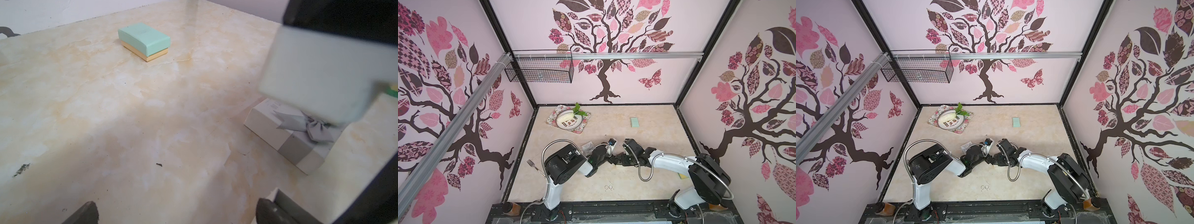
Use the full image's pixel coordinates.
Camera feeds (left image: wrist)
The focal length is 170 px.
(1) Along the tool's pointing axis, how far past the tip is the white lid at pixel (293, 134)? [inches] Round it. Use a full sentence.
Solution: The forward offset of the white lid at pixel (293, 134) from the gripper's fingertips along the gripper's pointing direction is 3 in.
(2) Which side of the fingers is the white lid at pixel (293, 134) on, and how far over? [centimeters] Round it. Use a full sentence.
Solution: The side-to-side move that centers the gripper on the white lid at pixel (293, 134) is 11 cm to the right.
